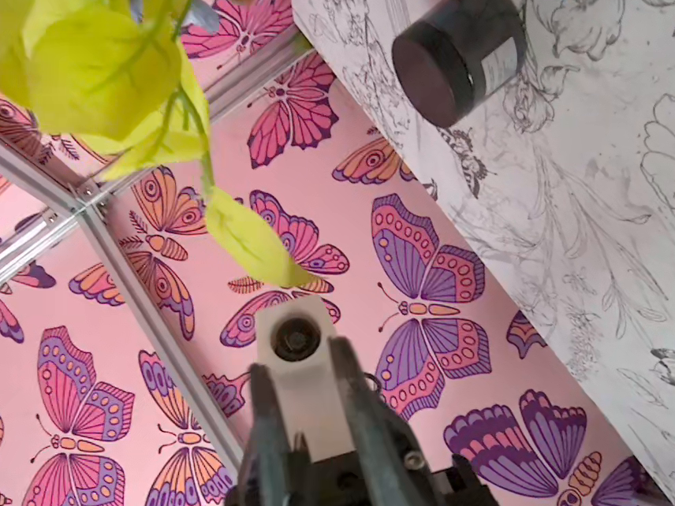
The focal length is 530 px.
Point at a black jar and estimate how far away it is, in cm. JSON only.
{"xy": [460, 50], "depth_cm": 33.9}
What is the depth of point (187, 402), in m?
0.725
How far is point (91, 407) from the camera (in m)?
0.766
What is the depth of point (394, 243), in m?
0.750
